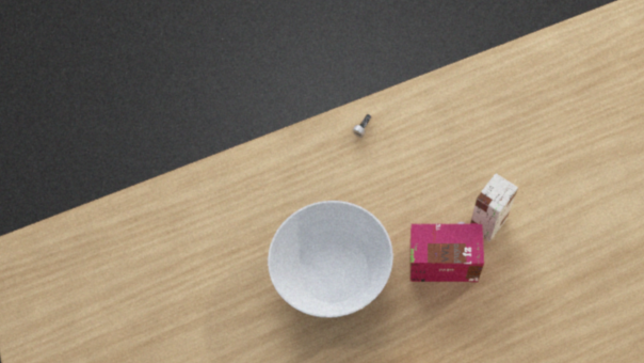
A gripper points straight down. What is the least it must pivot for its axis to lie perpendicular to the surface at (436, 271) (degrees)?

90 degrees

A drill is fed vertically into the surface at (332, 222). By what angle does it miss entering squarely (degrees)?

52 degrees

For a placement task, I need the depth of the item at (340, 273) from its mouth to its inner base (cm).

4 cm

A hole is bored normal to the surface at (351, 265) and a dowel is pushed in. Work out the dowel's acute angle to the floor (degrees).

90 degrees

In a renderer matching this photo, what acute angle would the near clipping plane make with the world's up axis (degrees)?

61 degrees

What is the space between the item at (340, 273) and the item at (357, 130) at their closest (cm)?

11 cm

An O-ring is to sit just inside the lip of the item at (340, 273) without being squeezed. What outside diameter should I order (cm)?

13 cm

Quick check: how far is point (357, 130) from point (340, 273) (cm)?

18 cm

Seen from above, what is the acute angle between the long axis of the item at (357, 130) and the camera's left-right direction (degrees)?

59 degrees

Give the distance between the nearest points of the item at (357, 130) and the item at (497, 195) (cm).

17 cm

